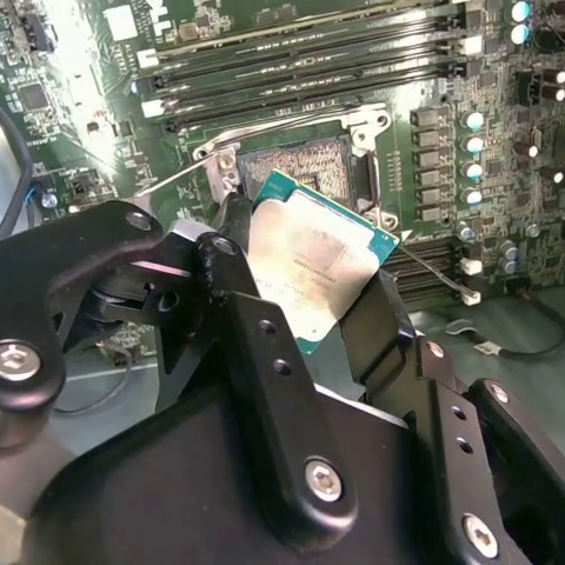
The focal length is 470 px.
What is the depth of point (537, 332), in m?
0.257
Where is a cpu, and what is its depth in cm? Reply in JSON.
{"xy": [305, 263], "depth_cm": 14.3}
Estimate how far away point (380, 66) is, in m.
0.226
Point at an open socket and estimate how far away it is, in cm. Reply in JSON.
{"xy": [299, 165], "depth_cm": 24.6}
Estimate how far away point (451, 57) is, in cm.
22.0
